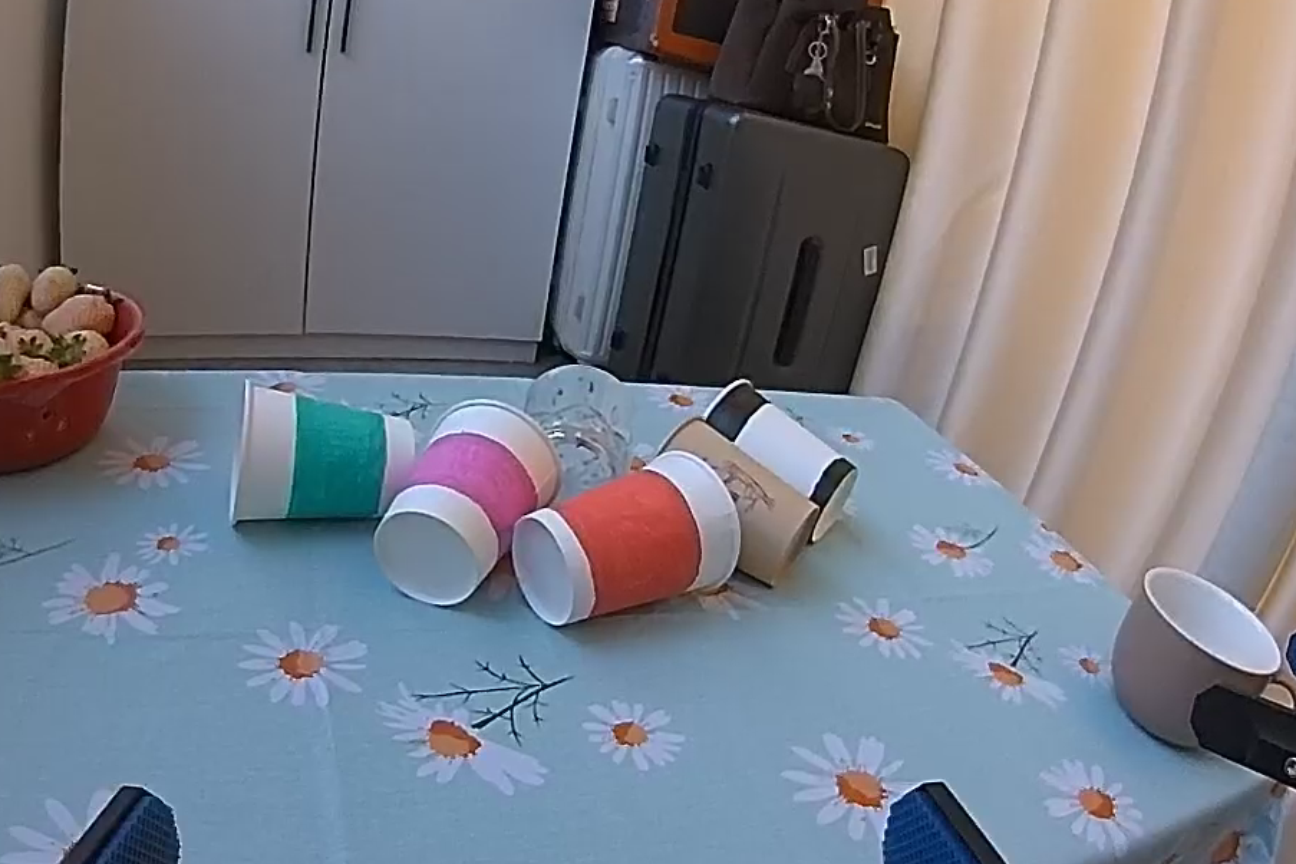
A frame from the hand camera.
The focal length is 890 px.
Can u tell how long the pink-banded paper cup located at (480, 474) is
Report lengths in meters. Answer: approx. 0.108 m
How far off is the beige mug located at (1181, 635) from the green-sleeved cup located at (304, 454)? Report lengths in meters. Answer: approx. 0.460 m
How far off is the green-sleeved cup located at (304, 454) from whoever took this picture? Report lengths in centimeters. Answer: approx. 42.7 cm
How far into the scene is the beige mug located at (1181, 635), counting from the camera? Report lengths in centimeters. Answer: approx. 36.7 cm
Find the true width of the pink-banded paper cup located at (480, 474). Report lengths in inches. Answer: approx. 2.3 in
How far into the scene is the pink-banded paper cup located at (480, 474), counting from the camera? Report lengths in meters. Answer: approx. 0.417 m
